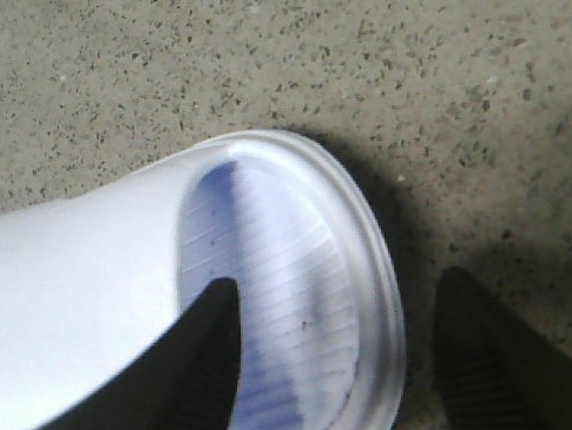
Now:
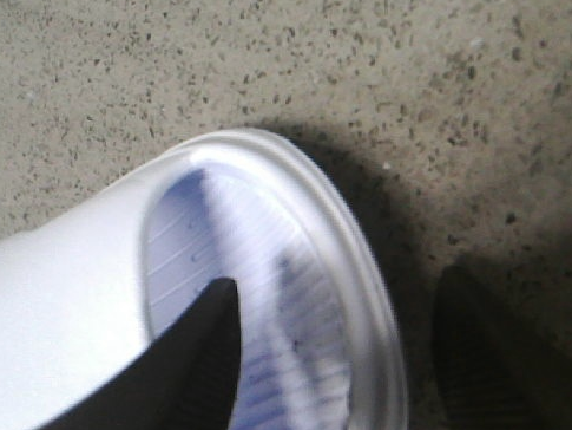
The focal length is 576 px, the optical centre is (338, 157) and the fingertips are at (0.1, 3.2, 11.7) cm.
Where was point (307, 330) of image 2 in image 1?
[318, 311]
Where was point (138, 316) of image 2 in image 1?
[173, 279]
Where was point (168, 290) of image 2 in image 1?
[191, 265]
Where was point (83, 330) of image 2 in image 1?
[119, 288]
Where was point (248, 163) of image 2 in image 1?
[282, 160]
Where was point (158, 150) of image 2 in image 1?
[186, 142]
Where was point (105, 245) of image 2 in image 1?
[146, 216]
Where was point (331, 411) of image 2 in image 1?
[335, 382]
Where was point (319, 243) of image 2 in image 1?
[339, 235]
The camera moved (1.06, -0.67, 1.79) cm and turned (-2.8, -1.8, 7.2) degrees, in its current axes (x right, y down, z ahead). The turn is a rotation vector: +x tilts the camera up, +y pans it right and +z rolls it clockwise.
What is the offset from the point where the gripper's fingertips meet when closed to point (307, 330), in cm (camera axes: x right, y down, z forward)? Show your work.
Same point in image 1: (318, 311)
Lens distortion: small
With the camera's turn undone = (318, 311) rotated by (2.8, 1.8, -7.2) degrees = (354, 281)
Shift in y = 281 - 330 = -49 px
Pixels from centre = 281 - 157 = 124 px
Depth = (focal length * move down - pixels from centre * move ahead) / shift = (576 * (-0.67) - 124 * 1.79) / (-49) = (-385.92 - 221.96) / (-49) = -607.88 / (-49) = 12.4 cm
Right of the camera = (x - centre x) * depth / focal length = (307 - 338) * 12.4 / 576 = -0.7 cm
Down from the camera = (y - centre y) * depth / focal length = (330 - 157) * 12.4 / 576 = 3.7 cm
Offset = (right, down, depth) - fingertips = (-0.7, 3.7, 12.4) - (0.1, 3.2, 11.7) = (-0.8, 0.5, 0.7) cm
Would closing now pinch that exact spot? yes
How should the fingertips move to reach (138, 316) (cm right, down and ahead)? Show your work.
Same point in image 1: (173, 279)
Lens distortion: small
With the camera's turn undone = (173, 279) rotated by (2.8, 1.8, -7.2) degrees = (208, 267)
Shift in x = 208 - 138 = 70 px
Pixels from centre = 208 - 338 = -130 px
Depth = (focal length * move right - pixels from centre * move ahead) / shift = (576 * 1.06 - (-130) * 1.79) / 70 = (610.56 - (-232.7)) / 70 = 843.26 / 70 = 12.0 cm
Right of the camera = (x - centre x) * depth / focal length = (138 - 338) * 12.0 / 576 = -4.2 cm
Down from the camera = (y - centre y) * depth / focal length = (316 - 157) * 12.0 / 576 = 3.3 cm
Offset = (right, down, depth) - fingertips = (-4.2, 3.3, 12.0) - (0.1, 3.2, 11.7) = (-4.3, 0.1, 0.3) cm
Would closing now pinch that exact spot? maybe
